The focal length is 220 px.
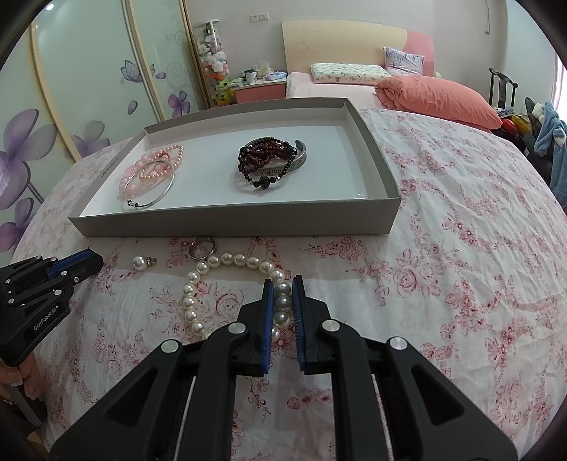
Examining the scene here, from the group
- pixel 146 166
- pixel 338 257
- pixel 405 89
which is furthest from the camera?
pixel 405 89

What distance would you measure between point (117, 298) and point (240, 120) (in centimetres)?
26.3

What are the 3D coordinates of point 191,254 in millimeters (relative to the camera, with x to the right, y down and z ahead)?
(-68, 18, 151)

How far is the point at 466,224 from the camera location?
0.454 feet

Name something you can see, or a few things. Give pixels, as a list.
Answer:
- wardrobe (71, 88)
- white pearl bracelet (196, 278)

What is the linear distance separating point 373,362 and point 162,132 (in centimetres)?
38.0

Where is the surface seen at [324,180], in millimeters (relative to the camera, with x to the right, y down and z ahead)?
(36, -43, 186)

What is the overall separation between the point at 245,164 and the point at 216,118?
14.4cm

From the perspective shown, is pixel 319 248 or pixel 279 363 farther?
pixel 319 248

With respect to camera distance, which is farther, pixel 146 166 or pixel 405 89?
pixel 405 89

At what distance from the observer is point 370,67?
4.476 feet

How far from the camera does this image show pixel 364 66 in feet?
4.536

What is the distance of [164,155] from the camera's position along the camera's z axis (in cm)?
23.5

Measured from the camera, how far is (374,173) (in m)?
0.164

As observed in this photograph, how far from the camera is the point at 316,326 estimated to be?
81 mm

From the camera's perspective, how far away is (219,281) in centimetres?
13.6

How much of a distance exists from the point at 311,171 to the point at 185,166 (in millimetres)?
148

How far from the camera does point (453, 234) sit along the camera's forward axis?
0.135m
